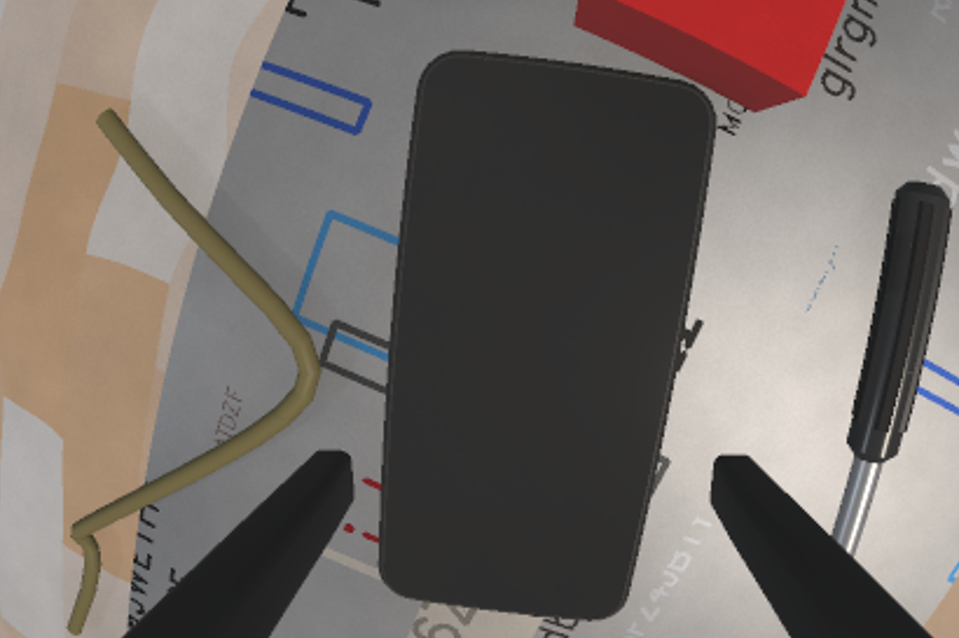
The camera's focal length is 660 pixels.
Operator: sideways + vertical offset from gripper axis to the screwdriver
Robot: Right 88 mm, up 14 mm.
Operator: Tell me how much farther the gripper must advance to line up with the screwdriver.
Robot: ~34 mm.
Operator: How far is the phone from the fingertips, broken down into sideways, up-down and forward-back?
Robot: Right 1 mm, up 20 mm, forward 41 mm.
Operator: Gripper-to-surface at <709, 337> alignment offset, please.
Robot: Right 44 mm, up 16 mm.
